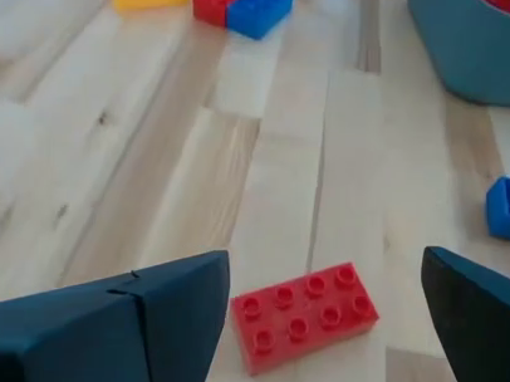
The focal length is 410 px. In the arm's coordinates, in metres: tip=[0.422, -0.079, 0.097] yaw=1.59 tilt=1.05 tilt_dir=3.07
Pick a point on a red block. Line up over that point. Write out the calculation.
Red block: at (308, 312)
Where the gripper would land: (280, 369)
Gap right in the picture: about 0.010 m
Gap up in the picture: about 0.023 m
Picture right, in the arm's axes = (cos(yaw), sin(yaw)) = (cos(1.59), sin(1.59)) = (-0.019, 1.000)
Picture up, in the arm's axes = (-sin(yaw), cos(yaw)) = (-1.000, -0.019)
Move = gap right * picture right + gap up * picture up = 0.010 * (-0.019, 1.000) + 0.023 * (-1.000, -0.019) = (-0.023, 0.010) m
New position = tip + move = (0.422, -0.079) + (-0.023, 0.010) = (0.399, -0.069) m
Distance to move = sqrt((-0.023)^2 + 0.010^2) = 0.025 m
Lined up before the move (within 0.02 m)? 0.025 >= 0.02, so no
